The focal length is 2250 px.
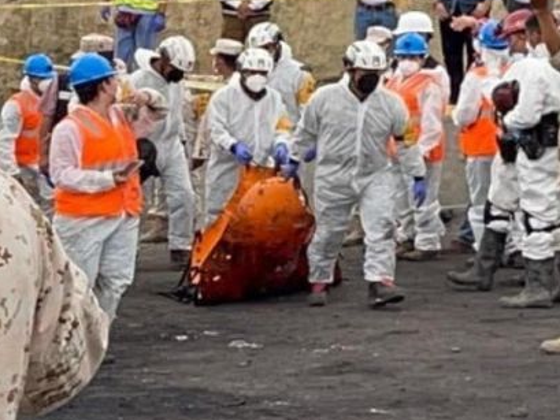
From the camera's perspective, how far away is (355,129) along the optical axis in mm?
15640

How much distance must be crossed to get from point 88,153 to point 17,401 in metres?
10.2

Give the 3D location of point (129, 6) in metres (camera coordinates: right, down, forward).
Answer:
(-1.50, -2.03, 22.40)

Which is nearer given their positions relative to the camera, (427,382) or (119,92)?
(427,382)

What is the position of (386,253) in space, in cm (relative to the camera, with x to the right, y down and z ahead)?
(74, 30, 1559)

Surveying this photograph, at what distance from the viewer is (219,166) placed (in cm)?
1754

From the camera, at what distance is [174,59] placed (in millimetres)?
17826

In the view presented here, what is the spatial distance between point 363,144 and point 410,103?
7.53 ft

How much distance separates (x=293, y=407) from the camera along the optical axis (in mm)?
11803

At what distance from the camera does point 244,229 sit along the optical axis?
1604cm

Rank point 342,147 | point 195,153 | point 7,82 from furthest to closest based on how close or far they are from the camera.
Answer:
point 7,82, point 195,153, point 342,147

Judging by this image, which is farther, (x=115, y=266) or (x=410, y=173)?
(x=410, y=173)

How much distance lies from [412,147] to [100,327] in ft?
47.6

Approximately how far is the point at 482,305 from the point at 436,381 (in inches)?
128

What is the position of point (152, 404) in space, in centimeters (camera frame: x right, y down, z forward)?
(-68, 103, 1195)

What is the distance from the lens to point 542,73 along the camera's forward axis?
14687 millimetres

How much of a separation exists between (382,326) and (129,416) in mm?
3565

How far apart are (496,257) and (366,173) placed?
1.49 m

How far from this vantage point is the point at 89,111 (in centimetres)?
1344

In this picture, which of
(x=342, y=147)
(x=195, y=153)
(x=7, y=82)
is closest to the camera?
(x=342, y=147)

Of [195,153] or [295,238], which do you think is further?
[195,153]

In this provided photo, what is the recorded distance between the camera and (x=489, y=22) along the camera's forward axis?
18.0 metres

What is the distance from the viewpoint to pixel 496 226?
54.2 feet
